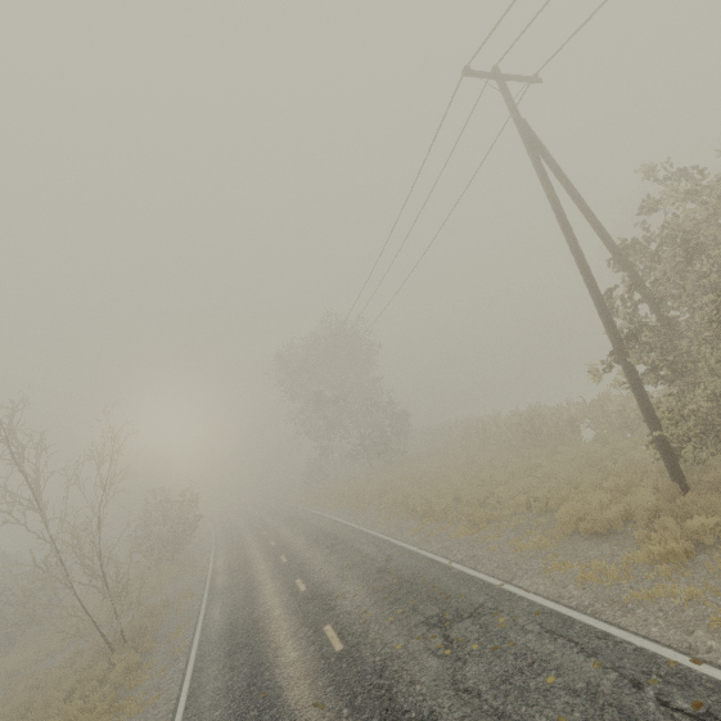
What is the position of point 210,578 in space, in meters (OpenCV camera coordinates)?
(-7.87, 11.51, 21.13)

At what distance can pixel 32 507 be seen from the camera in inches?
573

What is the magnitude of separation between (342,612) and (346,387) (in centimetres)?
2947

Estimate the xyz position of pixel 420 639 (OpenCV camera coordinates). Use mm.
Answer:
(1184, 5516, 7901)

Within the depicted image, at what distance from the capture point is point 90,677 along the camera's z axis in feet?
43.9

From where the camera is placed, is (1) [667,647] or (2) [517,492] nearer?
(1) [667,647]

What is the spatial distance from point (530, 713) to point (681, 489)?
7.04m

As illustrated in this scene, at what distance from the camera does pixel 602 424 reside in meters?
16.8

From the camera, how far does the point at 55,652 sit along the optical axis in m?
20.5

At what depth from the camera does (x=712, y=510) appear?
8220 millimetres

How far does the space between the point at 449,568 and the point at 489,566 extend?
1.06 m

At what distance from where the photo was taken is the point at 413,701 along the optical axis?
6307mm

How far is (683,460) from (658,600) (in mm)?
5153

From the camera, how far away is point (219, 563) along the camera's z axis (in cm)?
2405

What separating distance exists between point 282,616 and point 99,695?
5935 millimetres

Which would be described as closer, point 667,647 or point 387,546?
point 667,647

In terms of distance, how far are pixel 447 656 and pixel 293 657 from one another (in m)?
4.08

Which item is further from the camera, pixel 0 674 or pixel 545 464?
pixel 0 674

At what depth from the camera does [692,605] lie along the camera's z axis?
6.34 meters

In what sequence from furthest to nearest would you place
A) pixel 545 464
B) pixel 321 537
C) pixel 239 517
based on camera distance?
pixel 239 517
pixel 321 537
pixel 545 464

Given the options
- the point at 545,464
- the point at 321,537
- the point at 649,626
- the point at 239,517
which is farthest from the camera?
the point at 239,517

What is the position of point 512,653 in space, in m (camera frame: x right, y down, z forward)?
(2.47, 4.81, 6.55)
